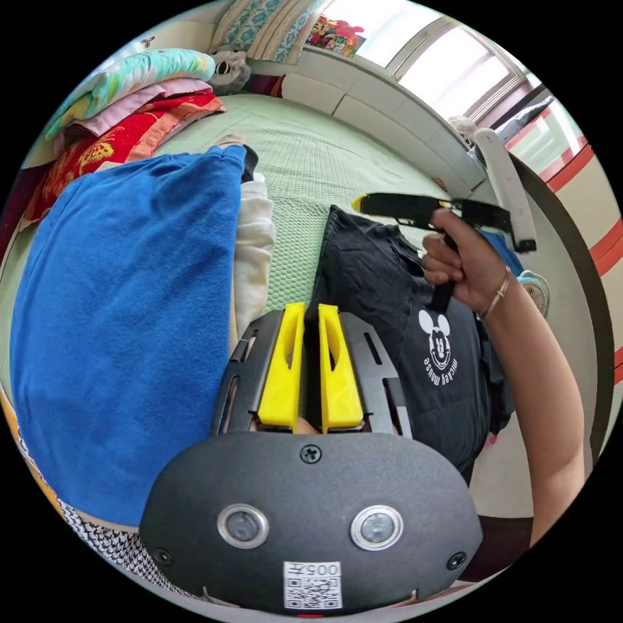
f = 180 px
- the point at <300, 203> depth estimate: 29.4 centimeters.
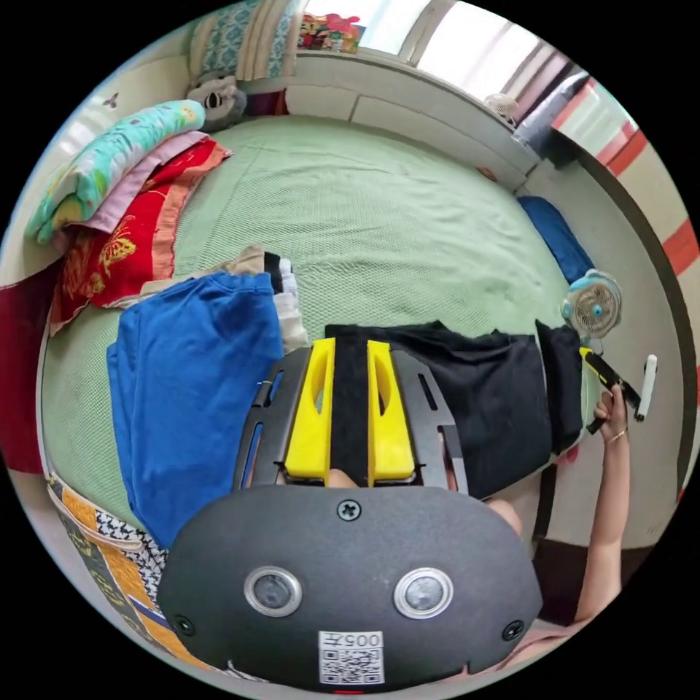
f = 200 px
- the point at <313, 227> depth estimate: 40.9 centimeters.
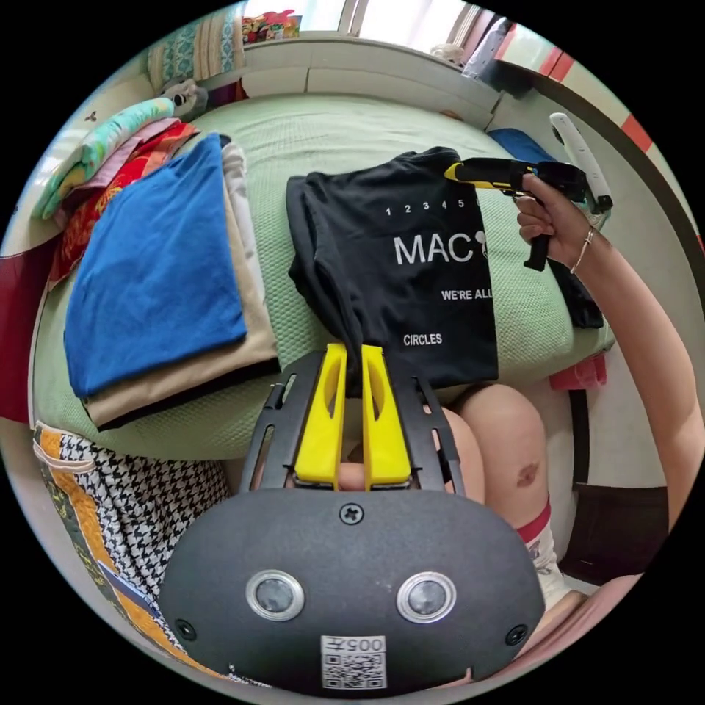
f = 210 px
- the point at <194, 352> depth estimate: 16.9 centimeters.
